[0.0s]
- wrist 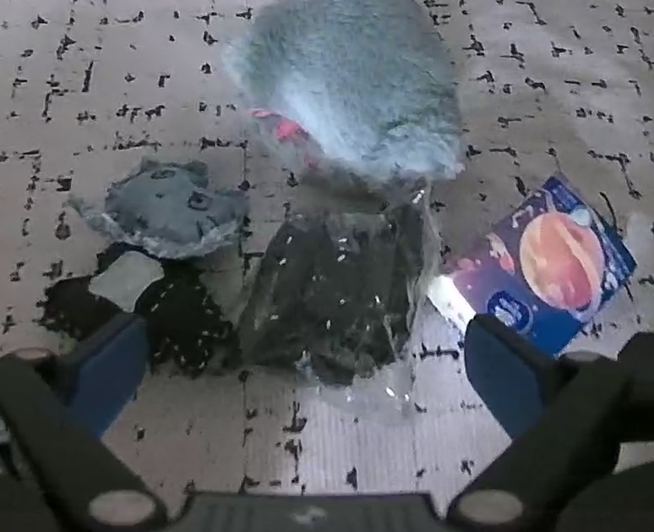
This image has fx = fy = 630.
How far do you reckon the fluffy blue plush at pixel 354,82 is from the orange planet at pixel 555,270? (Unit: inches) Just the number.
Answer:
3.9
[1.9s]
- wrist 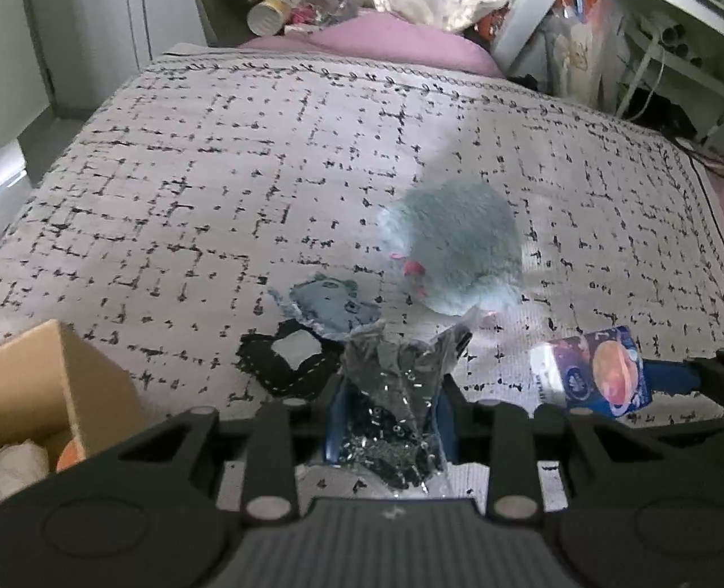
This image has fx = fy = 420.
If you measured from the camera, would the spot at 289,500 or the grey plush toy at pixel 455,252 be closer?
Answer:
spot at 289,500
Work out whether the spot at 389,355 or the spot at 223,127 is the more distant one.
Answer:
spot at 223,127
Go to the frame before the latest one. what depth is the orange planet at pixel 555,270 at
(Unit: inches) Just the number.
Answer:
8.6
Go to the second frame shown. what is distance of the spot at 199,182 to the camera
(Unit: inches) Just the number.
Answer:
13.2
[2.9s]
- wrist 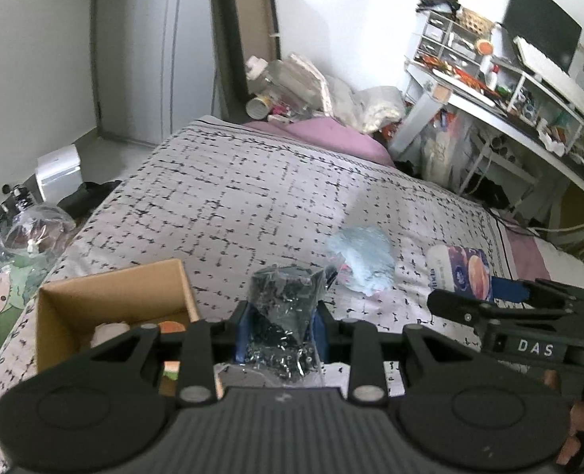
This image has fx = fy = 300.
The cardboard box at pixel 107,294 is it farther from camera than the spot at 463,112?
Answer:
No.
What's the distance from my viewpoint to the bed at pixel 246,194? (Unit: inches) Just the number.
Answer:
18.8
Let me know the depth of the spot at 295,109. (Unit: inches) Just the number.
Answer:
30.4
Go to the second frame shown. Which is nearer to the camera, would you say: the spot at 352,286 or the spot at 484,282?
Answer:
spot at 484,282
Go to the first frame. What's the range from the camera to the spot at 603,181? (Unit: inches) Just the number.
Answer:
10.4
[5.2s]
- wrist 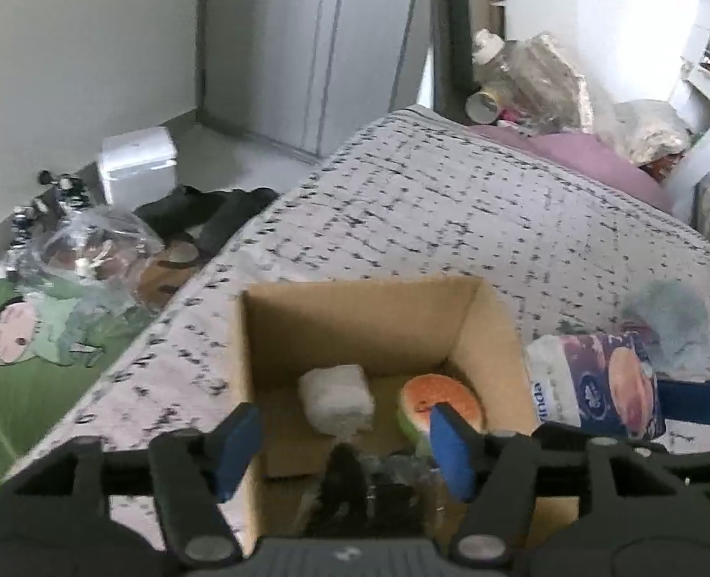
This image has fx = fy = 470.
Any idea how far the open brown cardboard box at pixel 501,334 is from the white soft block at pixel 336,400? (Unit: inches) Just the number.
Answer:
4.2
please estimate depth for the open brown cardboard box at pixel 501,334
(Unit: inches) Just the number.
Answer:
10.4
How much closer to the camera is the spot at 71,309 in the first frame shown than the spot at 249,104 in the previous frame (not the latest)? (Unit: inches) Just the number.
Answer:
21.1
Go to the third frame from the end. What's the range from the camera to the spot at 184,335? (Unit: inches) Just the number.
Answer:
10.4
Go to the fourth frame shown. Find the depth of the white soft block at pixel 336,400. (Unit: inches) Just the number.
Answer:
11.0
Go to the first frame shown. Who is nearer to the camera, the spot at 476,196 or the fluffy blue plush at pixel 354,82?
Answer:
fluffy blue plush at pixel 354,82
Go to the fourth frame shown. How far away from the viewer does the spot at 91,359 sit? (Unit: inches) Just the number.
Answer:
31.6
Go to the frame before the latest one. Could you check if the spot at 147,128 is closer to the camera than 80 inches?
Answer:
Yes.
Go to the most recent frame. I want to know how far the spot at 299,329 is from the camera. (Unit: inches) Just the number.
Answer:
11.0
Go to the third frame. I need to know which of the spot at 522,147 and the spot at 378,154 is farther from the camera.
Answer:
spot at 522,147
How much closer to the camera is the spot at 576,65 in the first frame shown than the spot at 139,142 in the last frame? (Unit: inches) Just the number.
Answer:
33.6
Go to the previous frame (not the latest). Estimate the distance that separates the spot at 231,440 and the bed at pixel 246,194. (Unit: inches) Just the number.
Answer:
17.7
